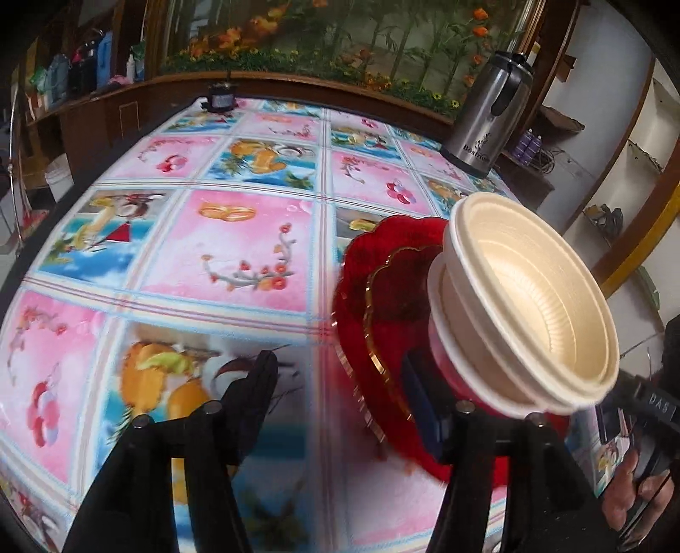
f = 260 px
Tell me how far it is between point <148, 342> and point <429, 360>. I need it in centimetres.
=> 15.9 cm
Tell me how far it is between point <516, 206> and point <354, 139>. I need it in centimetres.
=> 34.4 cm
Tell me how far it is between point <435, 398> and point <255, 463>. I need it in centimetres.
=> 9.8 cm
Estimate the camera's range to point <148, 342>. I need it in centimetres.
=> 12.9 cm
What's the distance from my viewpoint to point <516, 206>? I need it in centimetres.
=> 15.1 cm
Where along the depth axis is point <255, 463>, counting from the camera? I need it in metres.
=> 0.108 m
